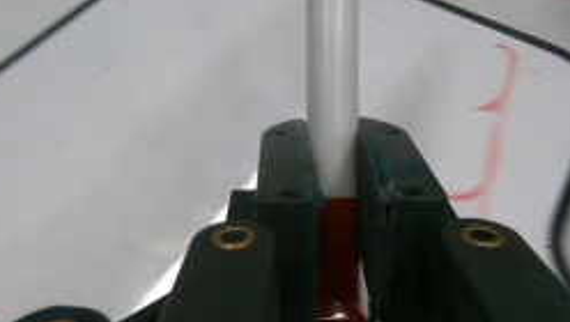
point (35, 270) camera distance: 4.6 in
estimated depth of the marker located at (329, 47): 3.5 in
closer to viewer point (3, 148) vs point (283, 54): point (3, 148)
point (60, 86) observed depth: 6.0 in
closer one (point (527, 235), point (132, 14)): point (527, 235)
